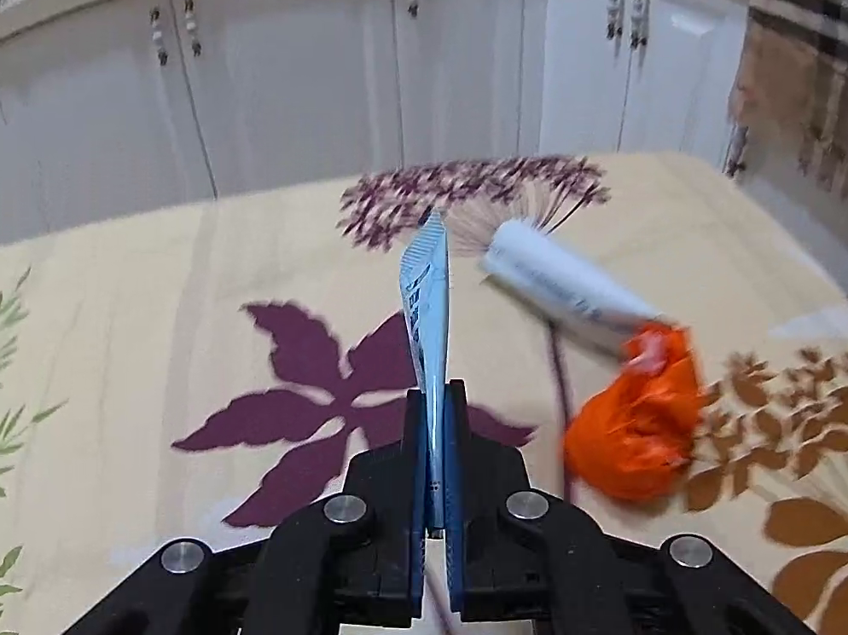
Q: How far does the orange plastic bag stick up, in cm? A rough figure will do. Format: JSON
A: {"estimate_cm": 4}
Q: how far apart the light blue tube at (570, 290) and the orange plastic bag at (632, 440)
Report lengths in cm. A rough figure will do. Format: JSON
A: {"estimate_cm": 8}
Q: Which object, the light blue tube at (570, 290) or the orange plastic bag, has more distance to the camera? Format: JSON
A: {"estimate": "light blue tube"}
